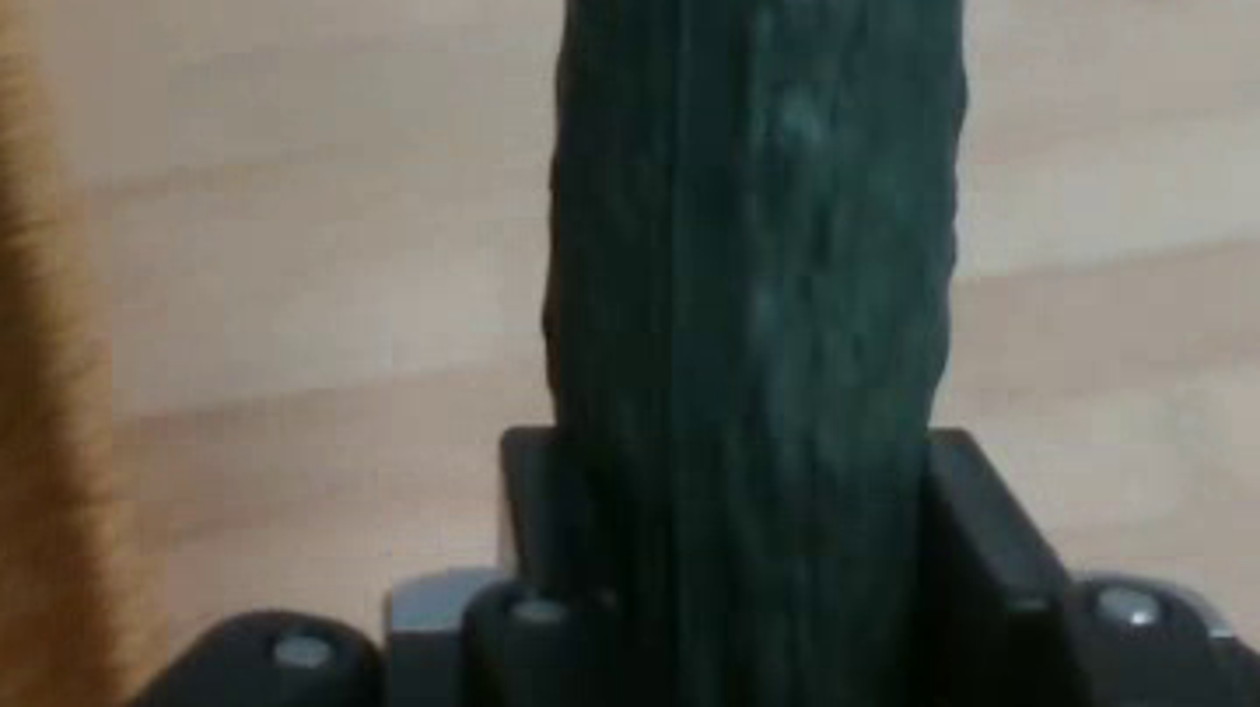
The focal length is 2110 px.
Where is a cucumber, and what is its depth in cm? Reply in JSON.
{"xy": [761, 85], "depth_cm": 15.4}
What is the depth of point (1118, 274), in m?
0.399
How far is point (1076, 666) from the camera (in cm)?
12.8
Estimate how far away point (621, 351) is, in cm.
15.9
